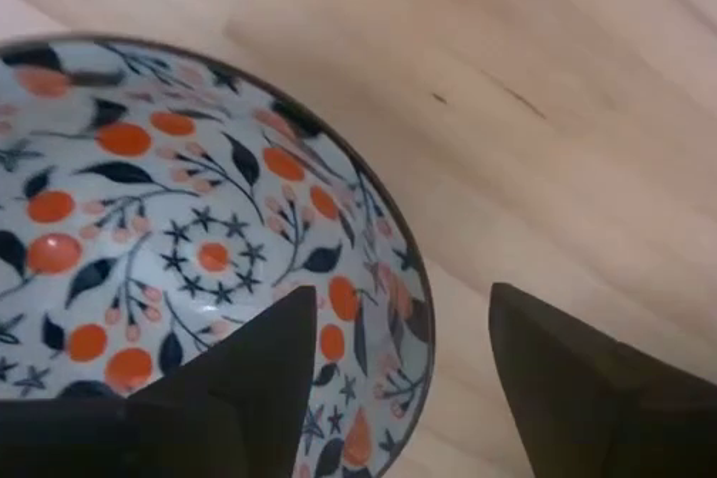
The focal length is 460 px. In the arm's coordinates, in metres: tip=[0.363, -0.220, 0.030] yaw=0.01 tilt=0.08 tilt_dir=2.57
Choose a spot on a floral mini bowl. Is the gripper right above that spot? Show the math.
Floral mini bowl: at (141, 194)
Going straight down, the gripper lands at: (407, 303)
Offset right in the image ≈ -0.074 m
Offset up in the image ≈ 0.020 m
Image right, in the arm's axes = (cos(yaw), sin(yaw)) = (cos(0.01), sin(0.01)) = (1.000, 0.010)
Image up, in the arm's axes = (-sin(yaw), cos(yaw)) = (-0.010, 1.000)
Move = offset right × image right + offset up × image up = -0.074 × (1.000, 0.010) + 0.020 × (-0.010, 1.000) = (-0.074, 0.019) m
New position = tip + move = (0.363, -0.220) + (-0.074, 0.019) = (0.289, -0.201) m
Distance to move = √((-0.074)² + 0.019²) = 0.076 m
Lined up (within 0.02 m)? 0.076 ≥ 0.02, so no
